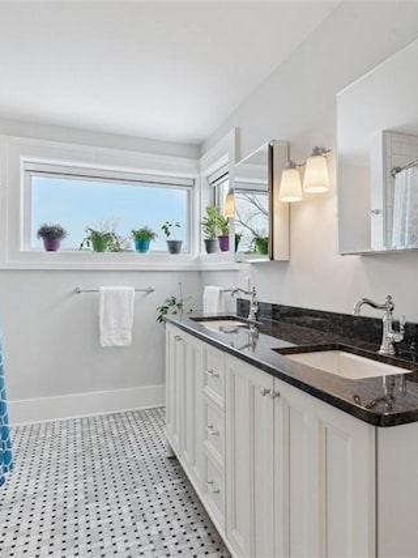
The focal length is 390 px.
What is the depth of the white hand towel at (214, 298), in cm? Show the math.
Edge pixels: (213, 285), (213, 315)
Real size ≈ 21.3 cm
Apparent size = 315 - 285 = 30 px
Depth = focal length · real size / apparent size = 390 · 21.3 / 30 = 276.9 cm
